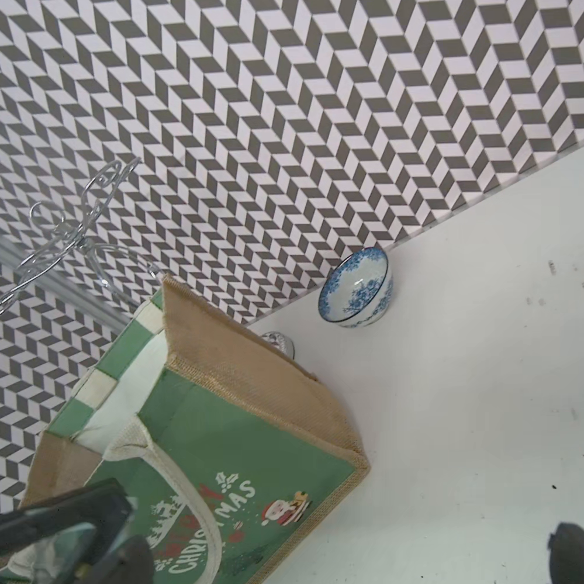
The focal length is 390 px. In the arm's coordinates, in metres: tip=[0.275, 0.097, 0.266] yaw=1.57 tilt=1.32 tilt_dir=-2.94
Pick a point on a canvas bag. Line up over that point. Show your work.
Canvas bag: at (222, 434)
Spot straight below the gripper: below the image
Gap right in the image ≈ -0.197 m
Gap up in the image ≈ 0.150 m
Image right, in the arm's axes = (cos(yaw), sin(yaw)) = (cos(1.57), sin(1.57)) = (0.001, 1.000)
Image up, in the arm's axes = (-sin(yaw), cos(yaw)) = (-1.000, 0.001)
Move = gap right × image right + gap up × image up = -0.197 × (0.001, 1.000) + 0.150 × (-1.000, 0.001) = (-0.150, -0.197) m
New position = tip + move = (0.275, 0.097) + (-0.150, -0.197) = (0.125, -0.100) m
Length of the move = √((-0.150)² + (-0.197)²) = 0.248 m
Already lined up (within 0.02 m)? 0.248 ≥ 0.02, so no
